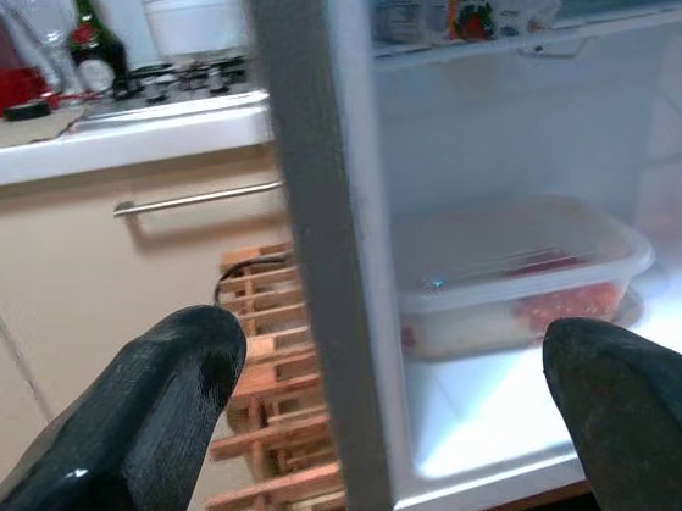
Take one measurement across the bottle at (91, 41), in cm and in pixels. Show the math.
Physical size ≈ 7.9 cm
Edges: (71, 51), (112, 33)
Apparent size = √((112 - 71)² + (51 - 33)²) = 45 px
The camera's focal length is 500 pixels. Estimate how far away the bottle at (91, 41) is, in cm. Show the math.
Distance from the camera = focal length · physical size / apparent size = 500 · 7.9 / 45 = 87.8 cm
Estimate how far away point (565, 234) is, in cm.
33.9
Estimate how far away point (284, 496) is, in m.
0.303
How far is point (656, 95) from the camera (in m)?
0.401
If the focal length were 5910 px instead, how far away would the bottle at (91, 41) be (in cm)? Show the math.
Distance from the camera = focal length · physical size / apparent size = 5910 · 7.9 / 45 = 1037.5 cm
